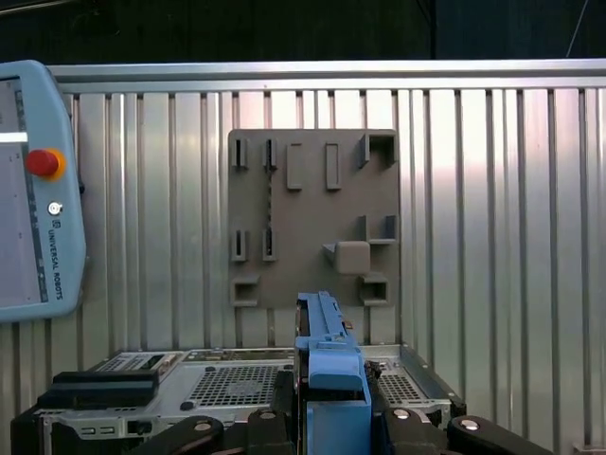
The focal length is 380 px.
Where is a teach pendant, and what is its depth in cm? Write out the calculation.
Location: (33, 191)
Edges: (43, 64), (43, 318)
Apparent span = 318 - 64 = 254 px
Physical span: about 28.7 cm
Depth = focal length * physical span / apparent span = 380 * 28.7 / 254 = 42.9 cm
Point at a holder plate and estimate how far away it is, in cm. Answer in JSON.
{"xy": [311, 214], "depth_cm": 45.3}
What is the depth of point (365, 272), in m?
0.320
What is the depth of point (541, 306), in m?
0.466
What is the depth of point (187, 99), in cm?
46.0
